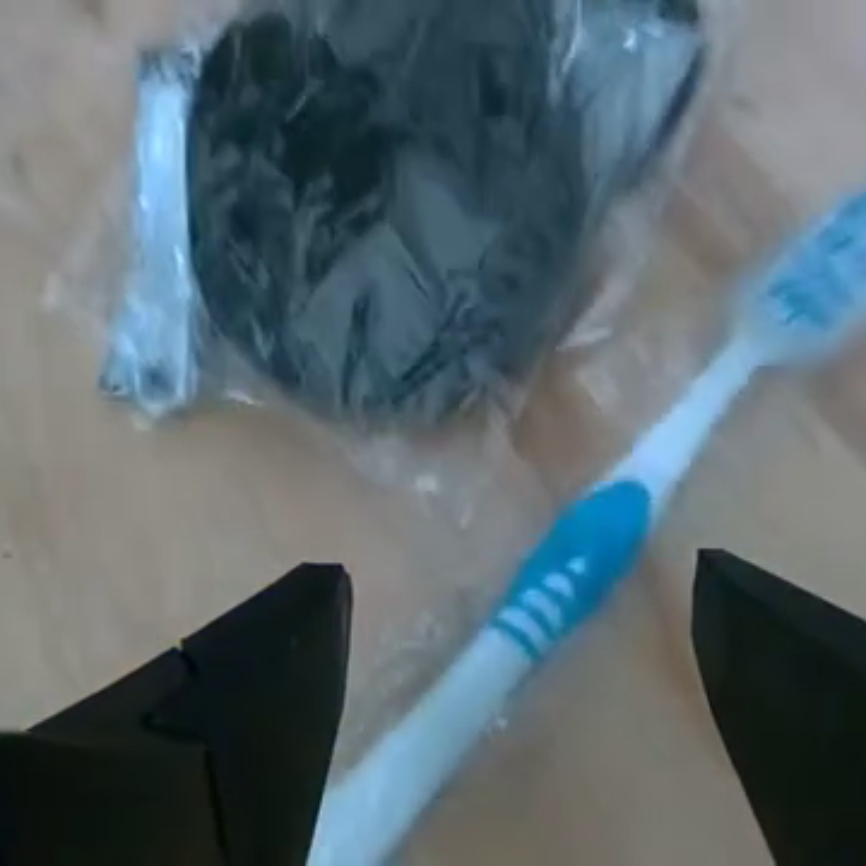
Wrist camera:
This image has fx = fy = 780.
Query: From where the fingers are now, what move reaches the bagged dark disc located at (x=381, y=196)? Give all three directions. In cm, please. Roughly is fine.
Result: 2 cm left, 5 cm up and 6 cm forward.
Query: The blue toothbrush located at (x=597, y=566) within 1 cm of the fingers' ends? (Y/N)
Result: N
